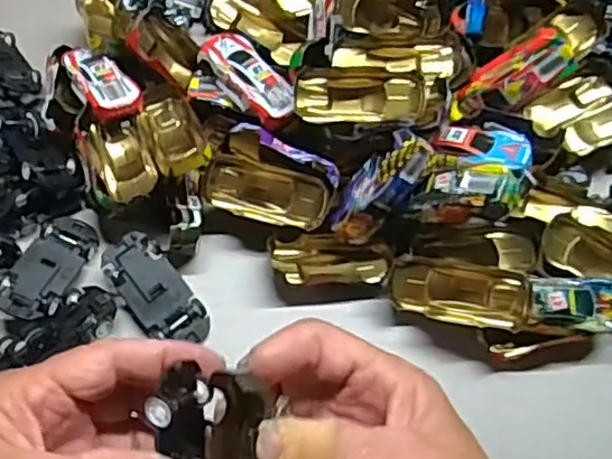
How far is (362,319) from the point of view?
0.370m

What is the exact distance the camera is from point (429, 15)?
39.3 cm

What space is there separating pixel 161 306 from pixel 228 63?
131 mm

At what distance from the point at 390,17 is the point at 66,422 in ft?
0.901

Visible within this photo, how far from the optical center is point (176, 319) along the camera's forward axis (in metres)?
0.342

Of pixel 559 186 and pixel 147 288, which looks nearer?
pixel 147 288

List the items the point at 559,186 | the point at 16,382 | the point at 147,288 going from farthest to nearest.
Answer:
1. the point at 559,186
2. the point at 147,288
3. the point at 16,382

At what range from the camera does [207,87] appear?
36.6 centimetres

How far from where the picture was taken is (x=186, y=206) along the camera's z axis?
13.68 inches

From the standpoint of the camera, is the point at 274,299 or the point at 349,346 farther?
the point at 274,299

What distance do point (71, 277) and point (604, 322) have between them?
0.262 metres

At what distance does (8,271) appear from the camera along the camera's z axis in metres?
0.328

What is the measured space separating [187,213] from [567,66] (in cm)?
20.3

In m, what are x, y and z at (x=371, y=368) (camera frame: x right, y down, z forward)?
(0.023, 0.051, 0.264)

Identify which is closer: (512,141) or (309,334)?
(309,334)

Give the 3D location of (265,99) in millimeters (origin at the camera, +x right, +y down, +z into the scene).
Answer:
(-21, -68, 358)

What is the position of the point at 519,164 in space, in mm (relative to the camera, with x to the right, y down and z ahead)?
(103, -33, 356)

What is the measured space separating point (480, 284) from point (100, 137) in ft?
0.687

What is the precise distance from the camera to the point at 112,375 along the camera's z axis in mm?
255

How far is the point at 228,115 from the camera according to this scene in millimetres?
368

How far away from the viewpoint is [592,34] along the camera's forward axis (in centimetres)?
40.4

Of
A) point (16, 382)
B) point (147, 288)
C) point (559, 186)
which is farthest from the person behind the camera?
point (559, 186)

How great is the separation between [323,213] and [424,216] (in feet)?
0.163
